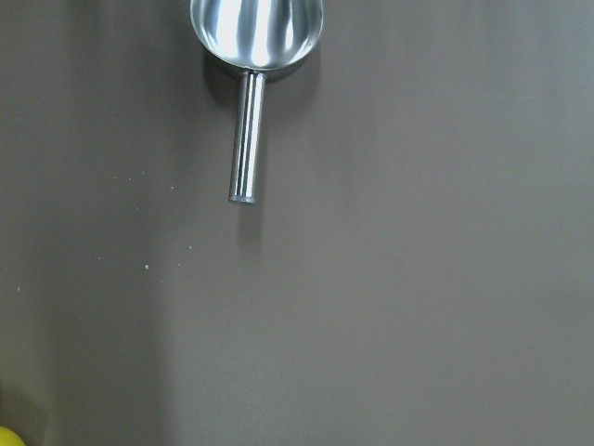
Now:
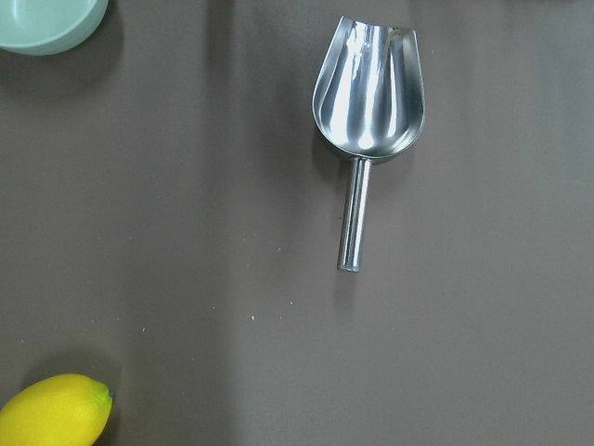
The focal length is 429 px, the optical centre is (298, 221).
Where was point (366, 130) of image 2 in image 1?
[260, 42]
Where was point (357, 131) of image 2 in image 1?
[249, 42]
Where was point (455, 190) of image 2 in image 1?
[368, 111]
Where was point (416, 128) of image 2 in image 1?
[315, 36]
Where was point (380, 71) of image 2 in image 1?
out of view
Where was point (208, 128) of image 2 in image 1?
[77, 50]
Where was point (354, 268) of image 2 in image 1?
[247, 198]
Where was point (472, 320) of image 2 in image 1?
[392, 251]
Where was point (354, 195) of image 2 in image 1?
[244, 115]
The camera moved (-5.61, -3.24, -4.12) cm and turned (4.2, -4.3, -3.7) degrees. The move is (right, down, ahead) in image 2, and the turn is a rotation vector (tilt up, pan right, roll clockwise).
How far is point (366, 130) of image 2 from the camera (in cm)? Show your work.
Match in image 1: (260, 42)
Lens distortion: small
With the camera's turn undone = (260, 42) rotated by (-4.2, 4.3, 3.7) degrees = (303, 77)
Shift in x = 303 - 366 = -63 px
Pixels from centre = 303 - 298 = 5 px
Depth = (focal length × move right - pixels from centre × move ahead) / shift = (429 × (-5.61) - 5 × (-4.12)) / (-63) = (-2406.69 - (-20.6)) / (-63) = -2386.09 / (-63) = 37.9 cm
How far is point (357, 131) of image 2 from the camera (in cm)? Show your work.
Match in image 1: (249, 42)
Lens distortion: small
With the camera's turn undone = (249, 42) rotated by (-4.2, 4.3, 3.7) degrees = (293, 77)
Shift in x = 293 - 357 = -64 px
Pixels from centre = 293 - 298 = -5 px
Depth = (focal length × move right - pixels from centre × move ahead) / shift = (429 × (-5.61) - (-5) × (-4.12)) / (-64) = (-2406.69 - 20.6) / (-64) = -2427.29 / (-64) = 37.9 cm
